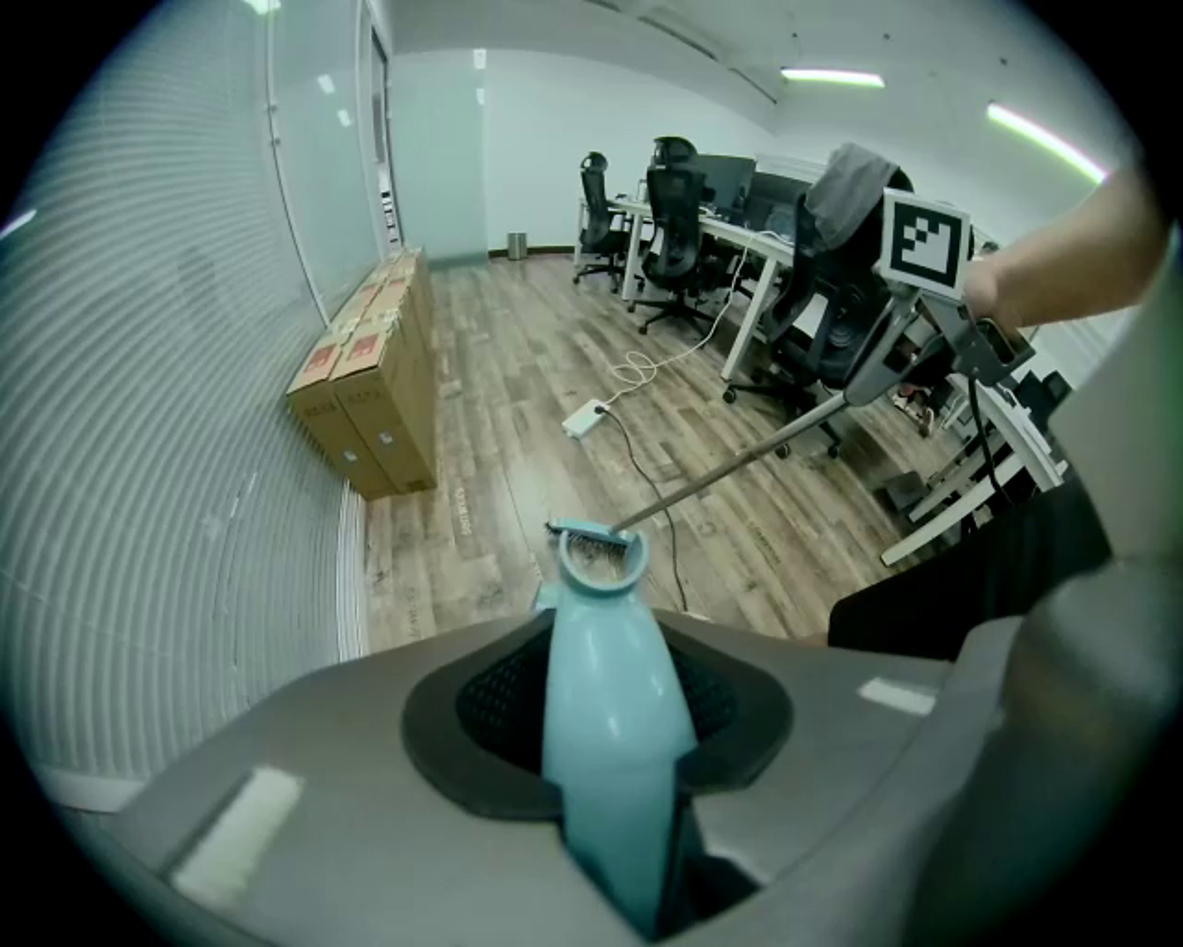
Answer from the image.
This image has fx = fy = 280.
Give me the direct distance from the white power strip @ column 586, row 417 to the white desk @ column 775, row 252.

About 113.3 centimetres

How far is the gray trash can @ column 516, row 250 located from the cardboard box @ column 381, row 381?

About 332.0 centimetres

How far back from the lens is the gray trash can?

About 275.3 centimetres

